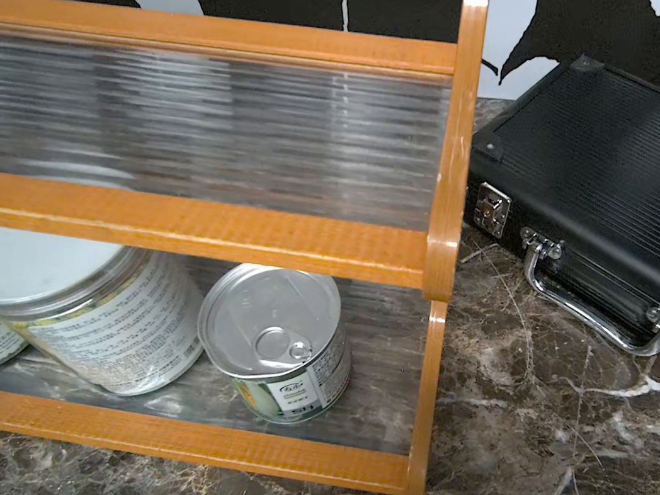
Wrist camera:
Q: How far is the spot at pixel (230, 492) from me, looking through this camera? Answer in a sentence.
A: Looking through the camera, the spot at pixel (230, 492) is about 26.0 centimetres away.
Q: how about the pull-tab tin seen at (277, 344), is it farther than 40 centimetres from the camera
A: Nope.
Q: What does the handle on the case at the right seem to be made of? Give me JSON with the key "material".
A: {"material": "metal"}
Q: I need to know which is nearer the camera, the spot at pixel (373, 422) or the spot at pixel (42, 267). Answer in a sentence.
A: Comparing the spot at pixel (373, 422) with the spot at pixel (42, 267), the nearer to the camera is the spot at pixel (42, 267).
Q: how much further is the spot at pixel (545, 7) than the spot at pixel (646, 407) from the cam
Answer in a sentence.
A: Measured from the camera, the spot at pixel (545, 7) sits behind the spot at pixel (646, 407) by 17.8 centimetres.
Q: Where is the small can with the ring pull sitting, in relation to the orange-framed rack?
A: It is on the lower shelf of the rack, next to a larger container.
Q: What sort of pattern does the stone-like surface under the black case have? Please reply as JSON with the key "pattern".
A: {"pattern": "marbled, with pale veins"}
